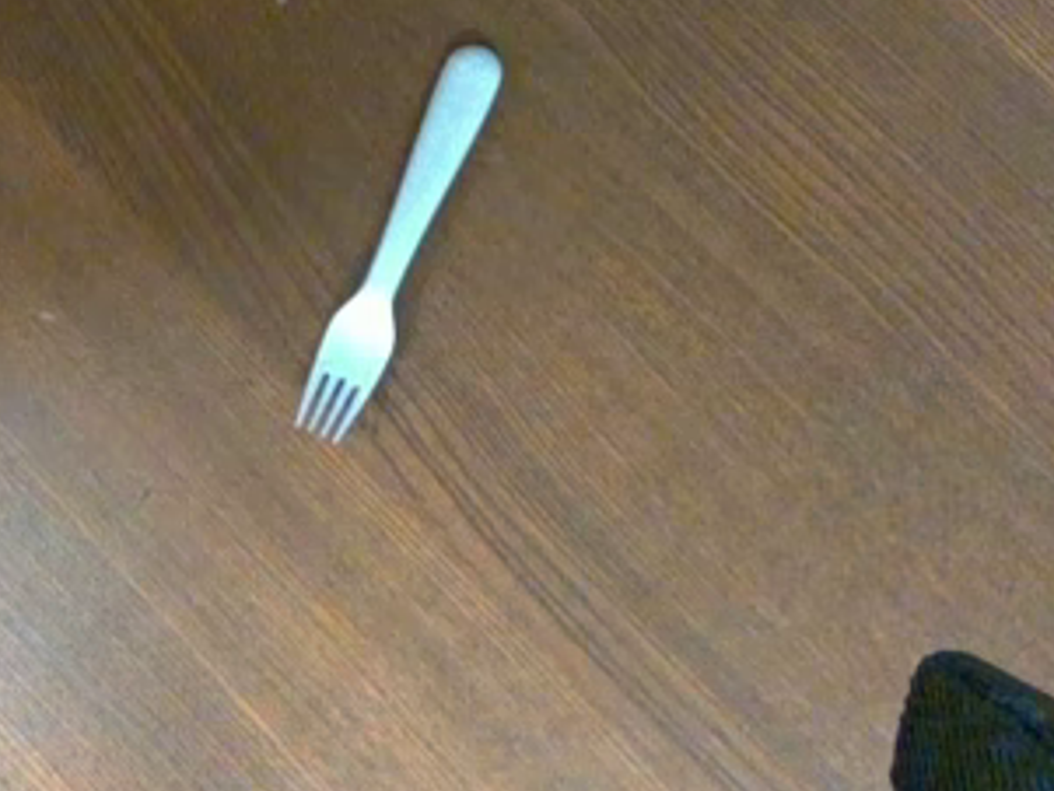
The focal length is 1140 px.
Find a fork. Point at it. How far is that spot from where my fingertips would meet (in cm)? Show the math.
Where the fingertips would meet: at (356, 719), depth ≈ 9.5 cm
Fork: at (358, 334), depth ≈ 43.7 cm
Ahead = object depth - fingertip depth = 43.7 - 9.5 = 34.2 cm
Right of the fingertips ≈ -0.2 cm
Down from the fingertips ≈ -2.7 cm
Straight-line distance = √(ahead² + right² + down²) = √(34.2² + (-0.2)² + (-2.7)²) = 34.3 cm
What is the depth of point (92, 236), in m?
0.46
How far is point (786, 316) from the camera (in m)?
0.42
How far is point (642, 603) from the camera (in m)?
0.42
